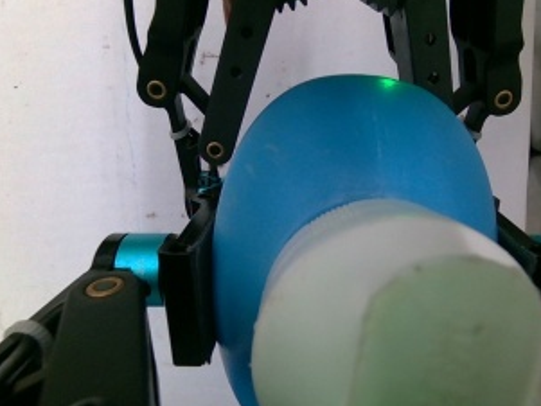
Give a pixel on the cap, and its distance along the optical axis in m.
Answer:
[401, 320], 0.048 m

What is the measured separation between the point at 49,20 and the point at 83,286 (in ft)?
0.931

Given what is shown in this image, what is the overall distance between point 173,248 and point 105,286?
14mm

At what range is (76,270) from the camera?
1.016 ft

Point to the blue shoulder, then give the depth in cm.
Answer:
(347, 185), 6.7 cm

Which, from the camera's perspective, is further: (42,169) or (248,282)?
(42,169)

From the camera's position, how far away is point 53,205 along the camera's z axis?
30.5 centimetres

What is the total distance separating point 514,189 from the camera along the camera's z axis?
11.32 inches

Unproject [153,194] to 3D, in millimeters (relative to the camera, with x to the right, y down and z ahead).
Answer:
(-86, -6, 300)

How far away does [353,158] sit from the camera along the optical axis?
0.069 m

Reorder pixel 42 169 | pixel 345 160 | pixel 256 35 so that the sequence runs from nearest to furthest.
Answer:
pixel 345 160 < pixel 256 35 < pixel 42 169

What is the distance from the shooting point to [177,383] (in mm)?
316

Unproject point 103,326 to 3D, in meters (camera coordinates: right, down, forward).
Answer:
(-0.027, 0.020, 0.066)

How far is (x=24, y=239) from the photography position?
0.309 metres

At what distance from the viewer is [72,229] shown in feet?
1.003

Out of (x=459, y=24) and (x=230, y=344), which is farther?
(x=459, y=24)

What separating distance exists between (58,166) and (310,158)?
28.2 cm

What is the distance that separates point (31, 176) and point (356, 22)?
264mm

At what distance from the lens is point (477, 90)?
0.110 m
